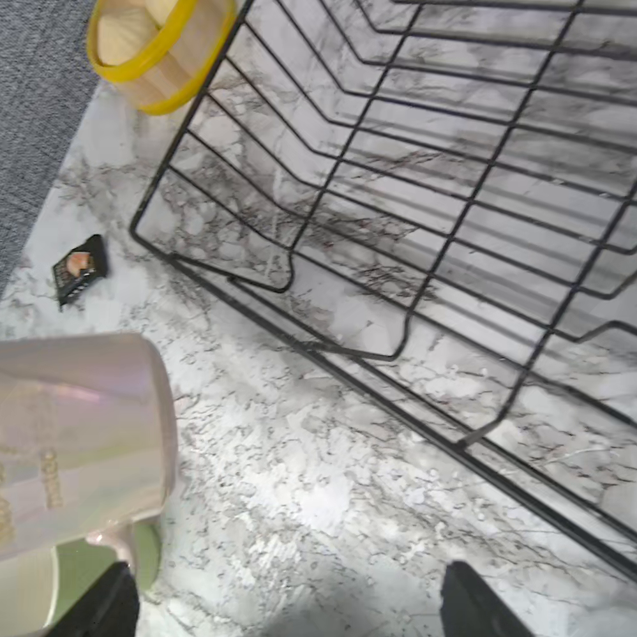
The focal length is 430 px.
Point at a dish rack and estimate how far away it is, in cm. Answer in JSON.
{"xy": [556, 201], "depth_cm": 27.4}
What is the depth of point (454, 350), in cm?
28.8
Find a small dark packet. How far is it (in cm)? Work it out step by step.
Pixel: (83, 265)
Opposite edges: (55, 288), (105, 250)
Apparent size = sqrt((105 - 55)^2 + (288 - 250)^2) = 63 px
True size: about 7.5 cm
Depth = focal length * true size / apparent size = 430 * 7.5 / 63 = 51.2 cm
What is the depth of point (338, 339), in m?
0.334
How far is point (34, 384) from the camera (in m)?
0.164
